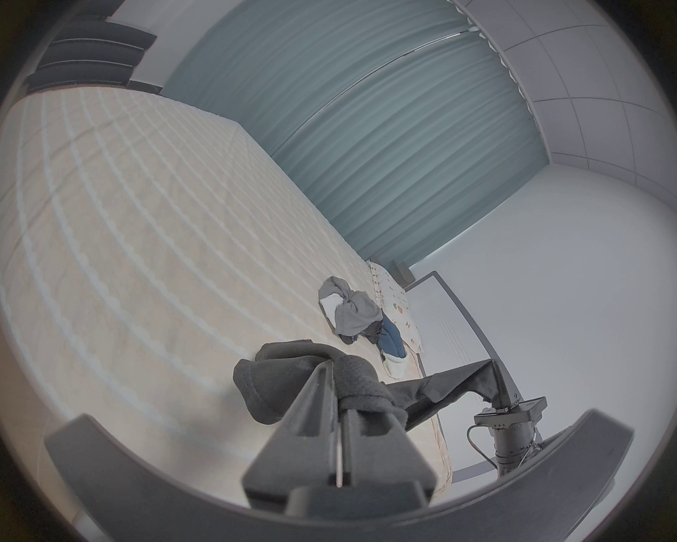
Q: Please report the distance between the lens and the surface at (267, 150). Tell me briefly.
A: The distance between the lens and the surface at (267, 150) is 1343 mm.
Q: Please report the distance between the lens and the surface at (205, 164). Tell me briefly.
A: The distance between the lens and the surface at (205, 164) is 463 mm.
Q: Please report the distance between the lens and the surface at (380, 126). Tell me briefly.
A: The distance between the lens and the surface at (380, 126) is 1237 mm.
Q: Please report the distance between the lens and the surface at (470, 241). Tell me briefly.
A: The distance between the lens and the surface at (470, 241) is 1481 mm.
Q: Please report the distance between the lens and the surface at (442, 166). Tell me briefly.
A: The distance between the lens and the surface at (442, 166) is 1365 mm.
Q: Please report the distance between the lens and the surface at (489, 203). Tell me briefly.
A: The distance between the lens and the surface at (489, 203) is 1486 mm.
